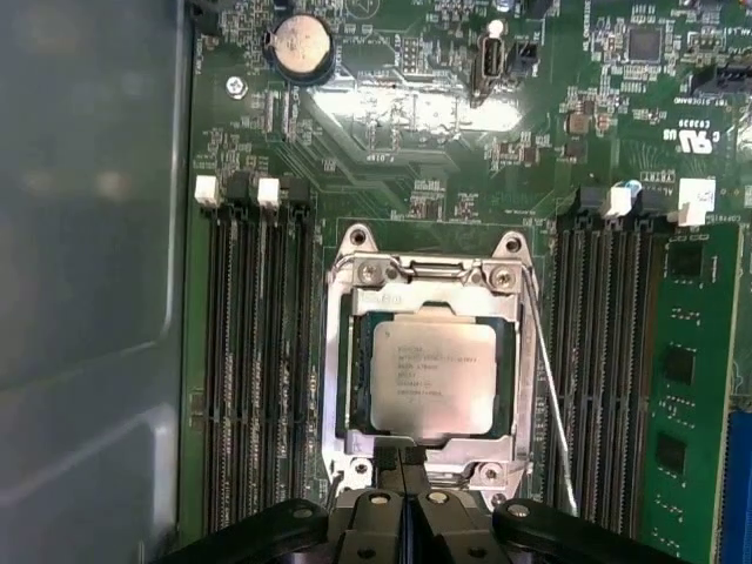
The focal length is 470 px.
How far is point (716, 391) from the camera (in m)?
0.14
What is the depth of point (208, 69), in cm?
16.7
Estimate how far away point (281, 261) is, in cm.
16.6
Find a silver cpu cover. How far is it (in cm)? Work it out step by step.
Position in the image: (435, 369)
Edges: (325, 362), (535, 371)
Span in the image = √((535 − 325)² + (371 − 362)²) = 210 px
Actual span ≈ 7.5 cm
Depth = focal length × actual span / span in the image = 470 × 7.5 / 210 = 16.8 cm
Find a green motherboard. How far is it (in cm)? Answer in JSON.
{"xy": [604, 106], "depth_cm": 16.7}
